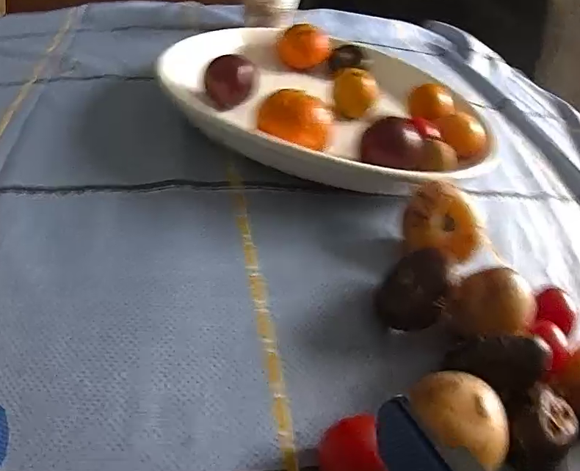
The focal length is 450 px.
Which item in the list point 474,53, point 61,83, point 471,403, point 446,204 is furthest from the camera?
point 474,53

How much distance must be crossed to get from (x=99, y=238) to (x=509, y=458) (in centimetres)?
21.7

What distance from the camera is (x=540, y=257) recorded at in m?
0.279

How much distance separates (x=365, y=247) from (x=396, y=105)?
0.205 m

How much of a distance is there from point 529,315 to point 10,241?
0.252 meters

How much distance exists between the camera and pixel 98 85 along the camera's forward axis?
13.32 inches

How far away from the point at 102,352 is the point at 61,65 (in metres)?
0.322

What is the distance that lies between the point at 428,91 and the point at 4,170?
312 mm

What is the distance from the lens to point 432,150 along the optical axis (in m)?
0.276

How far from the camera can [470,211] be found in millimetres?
227

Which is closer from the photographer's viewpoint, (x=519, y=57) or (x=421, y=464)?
(x=421, y=464)

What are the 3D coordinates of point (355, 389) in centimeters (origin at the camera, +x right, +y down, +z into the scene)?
(2.8, 6.1, 17.5)

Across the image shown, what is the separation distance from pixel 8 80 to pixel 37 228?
0.223 m

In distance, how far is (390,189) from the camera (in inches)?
9.89

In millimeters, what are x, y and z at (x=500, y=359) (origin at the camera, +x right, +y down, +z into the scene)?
(86, 46, 163)

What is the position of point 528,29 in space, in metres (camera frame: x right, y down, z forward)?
(0.932, -0.770, 1.400)

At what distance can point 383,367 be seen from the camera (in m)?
0.186

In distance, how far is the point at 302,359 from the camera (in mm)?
181

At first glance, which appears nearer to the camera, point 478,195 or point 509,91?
point 478,195

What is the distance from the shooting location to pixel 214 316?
0.614ft

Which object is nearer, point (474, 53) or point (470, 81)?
point (470, 81)

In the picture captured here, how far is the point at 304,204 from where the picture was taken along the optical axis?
10.22 inches

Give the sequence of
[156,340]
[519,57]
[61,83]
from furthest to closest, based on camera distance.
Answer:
1. [519,57]
2. [61,83]
3. [156,340]
